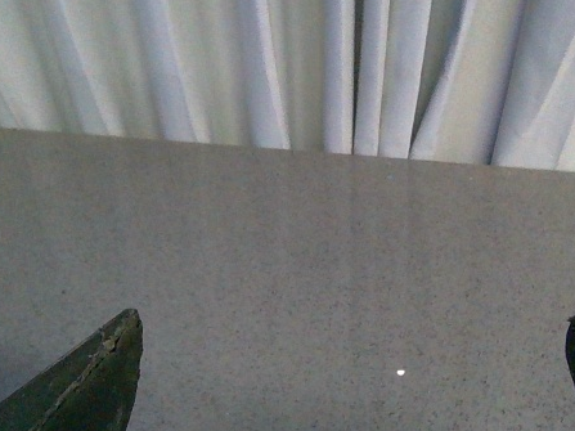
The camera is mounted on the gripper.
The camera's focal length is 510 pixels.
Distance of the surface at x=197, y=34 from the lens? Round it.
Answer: I'd estimate 0.66 m.
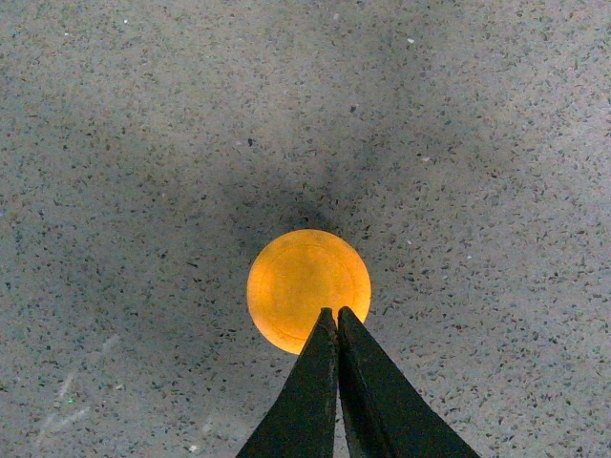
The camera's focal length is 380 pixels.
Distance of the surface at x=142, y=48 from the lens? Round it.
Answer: I'd estimate 0.20 m.
